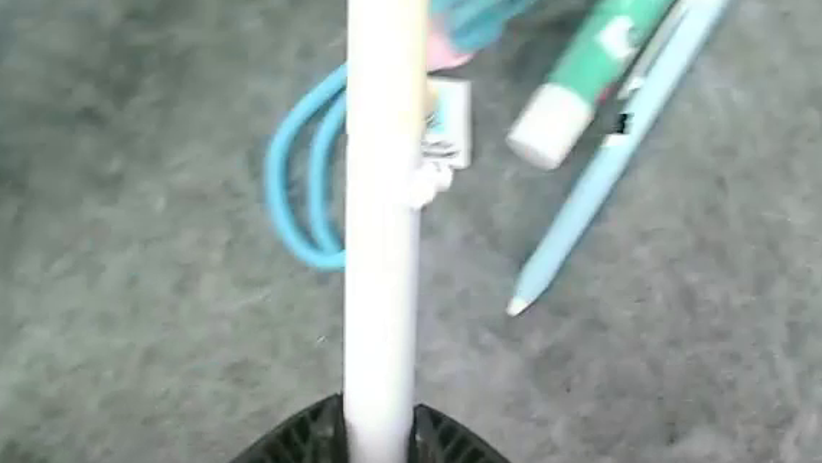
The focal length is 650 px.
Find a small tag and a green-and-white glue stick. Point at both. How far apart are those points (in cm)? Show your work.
Small tag: pixel (446, 142), depth ~ 23.0 cm
Green-and-white glue stick: pixel (558, 113), depth ~ 21.8 cm
Offset across the image ~ 3.8 cm
Depth offset = 23.0 - 21.8 = 1.2 cm
Straight-line distance = sqrt(offset across the image**2 + depth offset**2) = sqrt(3.8**2 + 1.2**2) = 4.0 cm
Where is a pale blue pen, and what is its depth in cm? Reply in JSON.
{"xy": [684, 33], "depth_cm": 22.3}
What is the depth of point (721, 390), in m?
0.263
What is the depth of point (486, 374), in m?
0.249
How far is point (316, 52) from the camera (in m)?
0.220
